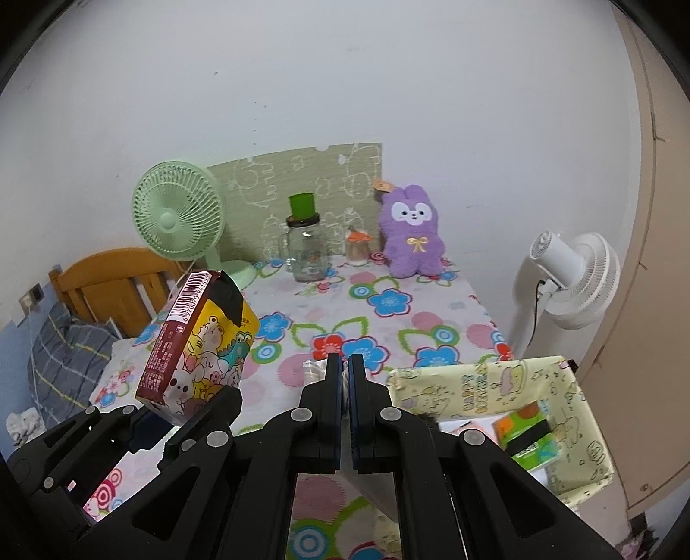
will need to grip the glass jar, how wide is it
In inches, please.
3.3 inches.
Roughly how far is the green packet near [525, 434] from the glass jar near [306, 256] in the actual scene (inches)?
19.3 inches.
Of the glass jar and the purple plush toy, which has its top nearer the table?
The glass jar.
